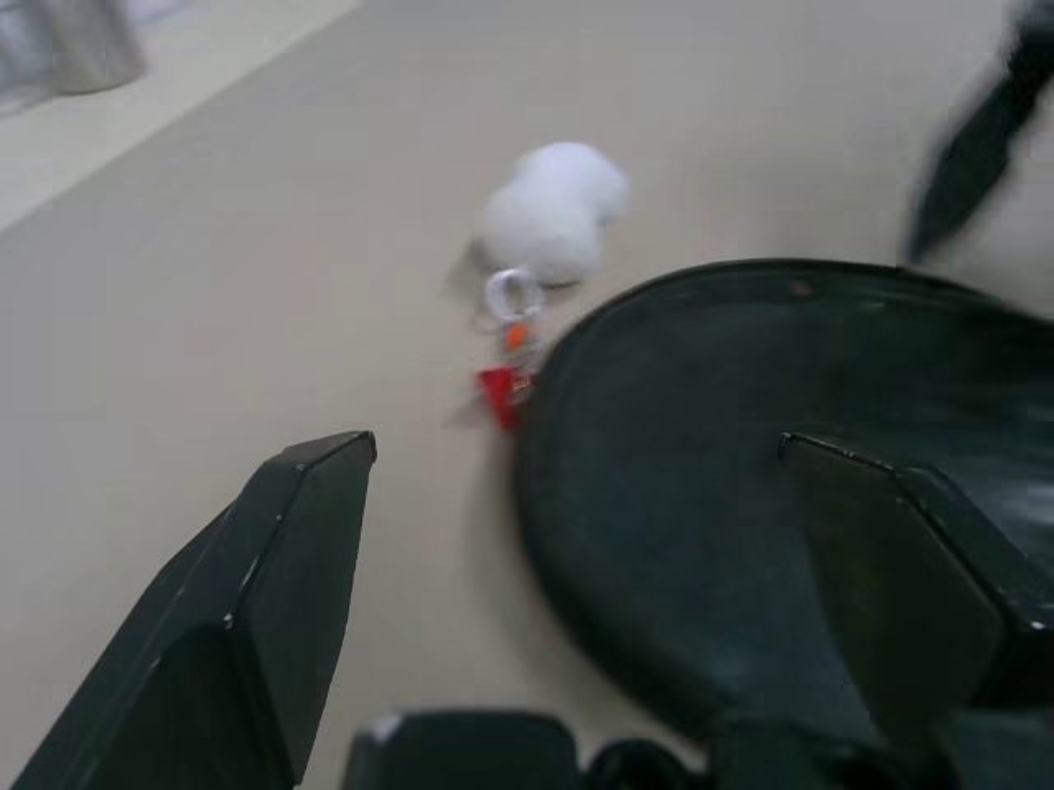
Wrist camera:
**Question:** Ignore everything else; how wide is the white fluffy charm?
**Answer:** 1.8 inches

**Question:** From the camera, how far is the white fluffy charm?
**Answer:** 10.5 inches

